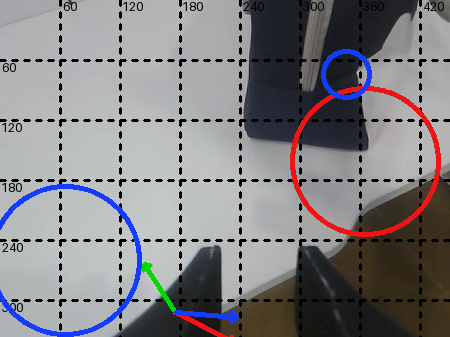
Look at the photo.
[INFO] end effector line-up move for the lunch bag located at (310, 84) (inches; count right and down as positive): [2.0, -1.0]
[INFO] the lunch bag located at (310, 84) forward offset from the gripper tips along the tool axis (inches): 10.3
